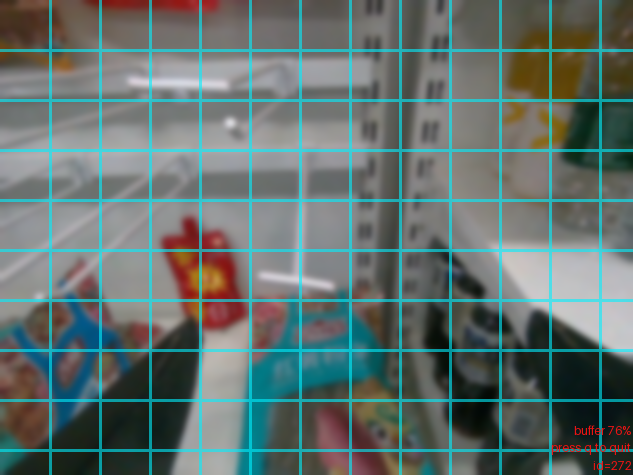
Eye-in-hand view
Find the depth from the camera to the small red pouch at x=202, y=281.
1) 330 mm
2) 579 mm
2) 579 mm
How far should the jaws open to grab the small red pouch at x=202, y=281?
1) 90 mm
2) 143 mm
1) 90 mm
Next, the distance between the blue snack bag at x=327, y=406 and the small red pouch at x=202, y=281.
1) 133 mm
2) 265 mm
2) 265 mm
